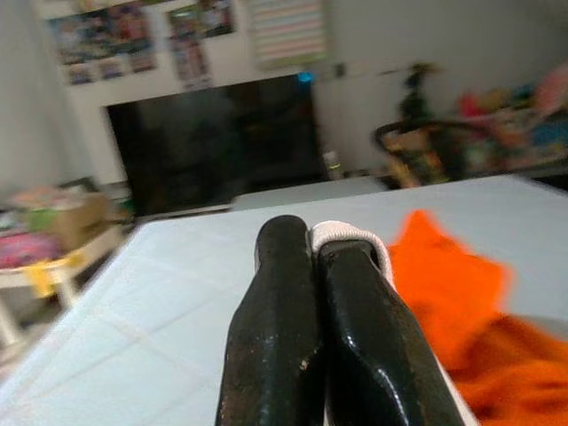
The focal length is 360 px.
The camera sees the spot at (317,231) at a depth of 0.091 m.
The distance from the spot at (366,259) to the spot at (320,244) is 0.012 m.
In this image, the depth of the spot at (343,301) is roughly 0.064 m.
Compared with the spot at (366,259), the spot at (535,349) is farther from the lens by 0.142 m.
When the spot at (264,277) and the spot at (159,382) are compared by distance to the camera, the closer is the spot at (264,277).
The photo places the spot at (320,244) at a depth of 0.083 m.
